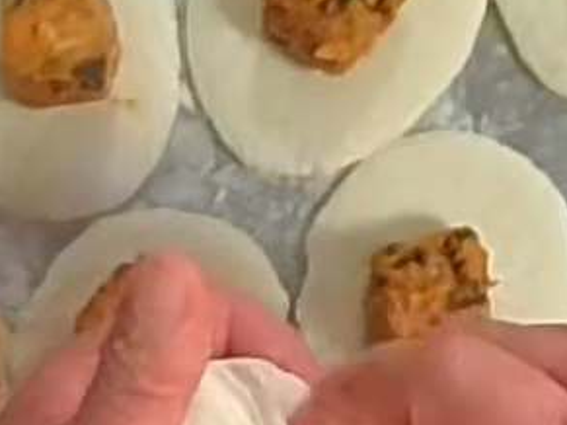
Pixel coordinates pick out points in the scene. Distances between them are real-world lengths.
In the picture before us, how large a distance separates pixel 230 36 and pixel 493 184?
96 mm

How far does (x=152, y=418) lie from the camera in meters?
0.248

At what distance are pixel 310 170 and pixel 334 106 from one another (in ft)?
0.072

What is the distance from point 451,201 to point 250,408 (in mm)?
171

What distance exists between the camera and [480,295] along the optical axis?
39.2 cm

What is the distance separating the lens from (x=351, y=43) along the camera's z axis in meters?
0.402

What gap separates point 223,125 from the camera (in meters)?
0.428

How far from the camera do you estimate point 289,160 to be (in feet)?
1.390

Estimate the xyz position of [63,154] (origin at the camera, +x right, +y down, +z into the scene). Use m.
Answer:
(-0.072, -0.019, 0.430)

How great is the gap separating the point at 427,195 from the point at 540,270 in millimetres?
42

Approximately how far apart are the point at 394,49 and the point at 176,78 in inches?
2.78

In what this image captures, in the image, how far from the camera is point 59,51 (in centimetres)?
40.0

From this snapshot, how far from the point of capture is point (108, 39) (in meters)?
0.411

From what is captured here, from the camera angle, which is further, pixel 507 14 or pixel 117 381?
pixel 507 14

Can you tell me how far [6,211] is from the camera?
1.426 ft

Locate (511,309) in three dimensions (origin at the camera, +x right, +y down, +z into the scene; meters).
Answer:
(0.070, 0.030, 0.418)

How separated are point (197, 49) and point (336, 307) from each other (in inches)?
3.74

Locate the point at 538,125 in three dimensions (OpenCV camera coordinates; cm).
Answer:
(8.0, -2.7, 43.0)

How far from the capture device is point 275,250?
1.409 feet
